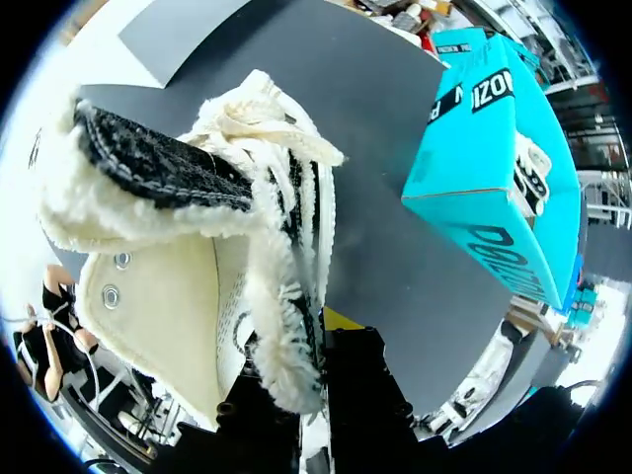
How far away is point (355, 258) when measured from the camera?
0.807 feet

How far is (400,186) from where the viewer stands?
246mm

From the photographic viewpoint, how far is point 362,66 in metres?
0.223

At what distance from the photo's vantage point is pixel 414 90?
236mm

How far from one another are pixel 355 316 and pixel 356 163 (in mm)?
192

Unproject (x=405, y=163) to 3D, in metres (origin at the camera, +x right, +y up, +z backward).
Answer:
(0.115, 0.093, -0.245)

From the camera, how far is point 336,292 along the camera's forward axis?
246mm

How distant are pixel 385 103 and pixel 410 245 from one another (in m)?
0.197

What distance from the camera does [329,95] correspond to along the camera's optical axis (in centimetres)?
22.3

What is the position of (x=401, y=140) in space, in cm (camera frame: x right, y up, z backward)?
(11.1, 12.4, -24.1)

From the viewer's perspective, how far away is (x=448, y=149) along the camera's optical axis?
174 mm

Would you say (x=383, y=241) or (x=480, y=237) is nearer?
(x=480, y=237)

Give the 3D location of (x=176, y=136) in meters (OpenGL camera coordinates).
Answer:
(-0.182, 0.126, -0.202)

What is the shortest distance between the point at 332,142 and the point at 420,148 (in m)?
0.121

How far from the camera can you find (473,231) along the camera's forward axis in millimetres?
183

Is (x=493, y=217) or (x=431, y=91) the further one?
(x=431, y=91)

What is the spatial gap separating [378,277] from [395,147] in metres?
0.170

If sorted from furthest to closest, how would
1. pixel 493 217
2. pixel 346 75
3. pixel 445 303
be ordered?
pixel 445 303 → pixel 346 75 → pixel 493 217

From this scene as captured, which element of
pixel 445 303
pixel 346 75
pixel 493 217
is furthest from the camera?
pixel 445 303

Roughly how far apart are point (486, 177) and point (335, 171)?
163 mm

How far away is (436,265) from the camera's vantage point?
26.6 centimetres

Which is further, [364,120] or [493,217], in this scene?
[364,120]

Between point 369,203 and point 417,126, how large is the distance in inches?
5.49
